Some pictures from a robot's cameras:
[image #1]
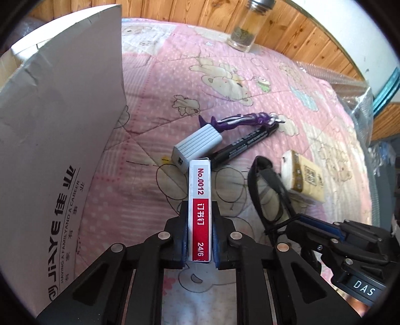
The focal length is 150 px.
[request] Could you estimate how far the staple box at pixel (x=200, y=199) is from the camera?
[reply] ~0.095 meters
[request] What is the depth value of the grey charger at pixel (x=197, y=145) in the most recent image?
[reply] ~0.130 meters
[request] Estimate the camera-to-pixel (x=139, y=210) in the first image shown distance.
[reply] ~0.124 meters
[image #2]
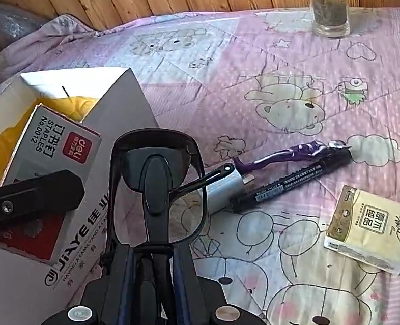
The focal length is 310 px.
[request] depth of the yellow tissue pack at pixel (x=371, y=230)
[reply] ~0.220 meters
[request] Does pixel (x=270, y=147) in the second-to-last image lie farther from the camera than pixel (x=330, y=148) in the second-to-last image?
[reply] nope
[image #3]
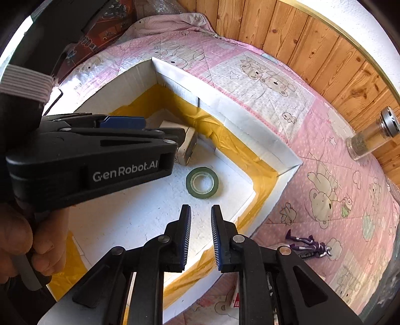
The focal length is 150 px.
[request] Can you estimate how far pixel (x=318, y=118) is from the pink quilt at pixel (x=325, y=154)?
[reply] ~0.101 meters
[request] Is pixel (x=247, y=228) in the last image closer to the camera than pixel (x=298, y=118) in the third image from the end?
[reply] yep
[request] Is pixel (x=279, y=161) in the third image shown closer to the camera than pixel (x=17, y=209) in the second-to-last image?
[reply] nope
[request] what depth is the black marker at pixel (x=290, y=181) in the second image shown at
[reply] ~0.292 meters
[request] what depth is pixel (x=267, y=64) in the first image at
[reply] ~0.310 meters
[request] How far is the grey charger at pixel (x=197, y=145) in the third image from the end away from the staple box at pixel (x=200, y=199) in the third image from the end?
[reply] ~0.052 meters
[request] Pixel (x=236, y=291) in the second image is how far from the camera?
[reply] ~0.245 meters
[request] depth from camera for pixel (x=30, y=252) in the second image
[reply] ~0.120 meters
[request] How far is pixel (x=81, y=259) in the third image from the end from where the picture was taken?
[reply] ~0.090 meters
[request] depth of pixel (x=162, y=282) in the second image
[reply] ~0.108 meters
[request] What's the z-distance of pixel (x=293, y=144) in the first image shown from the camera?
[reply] ~0.207 meters
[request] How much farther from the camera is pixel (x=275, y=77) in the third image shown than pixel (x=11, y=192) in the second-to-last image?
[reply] 0.211 meters
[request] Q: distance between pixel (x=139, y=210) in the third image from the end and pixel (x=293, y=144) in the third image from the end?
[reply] ~0.228 meters
